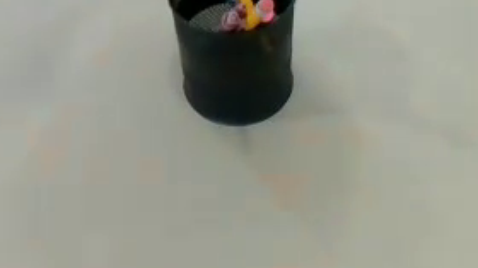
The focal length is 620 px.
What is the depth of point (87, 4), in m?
0.520
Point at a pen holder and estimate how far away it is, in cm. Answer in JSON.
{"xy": [238, 75], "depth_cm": 39.7}
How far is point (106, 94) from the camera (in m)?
0.470
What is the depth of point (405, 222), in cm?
39.5
